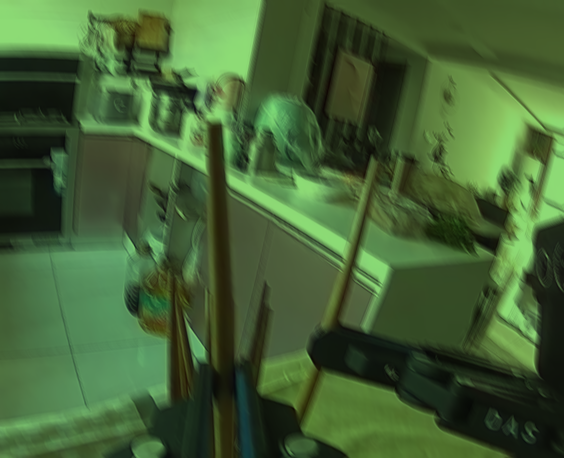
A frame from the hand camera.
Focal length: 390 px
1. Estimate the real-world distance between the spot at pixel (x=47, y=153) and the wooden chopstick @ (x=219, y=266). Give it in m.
2.25
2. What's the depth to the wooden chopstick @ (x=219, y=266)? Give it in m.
0.11
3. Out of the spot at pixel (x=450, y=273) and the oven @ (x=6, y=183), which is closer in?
spot at pixel (x=450, y=273)
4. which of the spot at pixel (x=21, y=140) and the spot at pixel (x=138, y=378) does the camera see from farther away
spot at pixel (x=21, y=140)
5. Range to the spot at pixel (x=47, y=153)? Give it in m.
1.90
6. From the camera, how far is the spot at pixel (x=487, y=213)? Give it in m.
2.64
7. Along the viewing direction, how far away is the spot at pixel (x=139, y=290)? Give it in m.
1.71
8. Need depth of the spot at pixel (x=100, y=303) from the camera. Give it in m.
1.75
